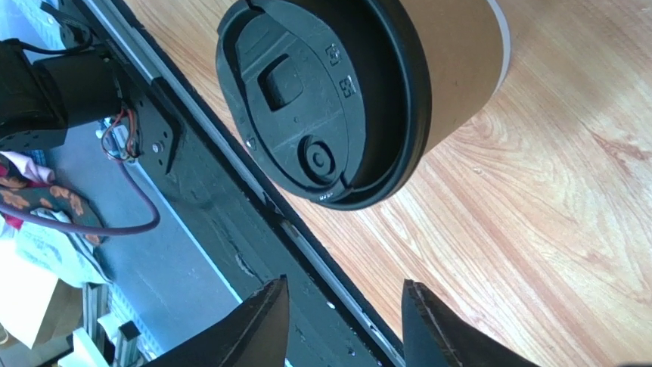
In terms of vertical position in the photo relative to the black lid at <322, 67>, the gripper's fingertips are further down.
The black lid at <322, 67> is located 3 inches from the end effector's fingertips.
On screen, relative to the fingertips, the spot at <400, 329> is lower.
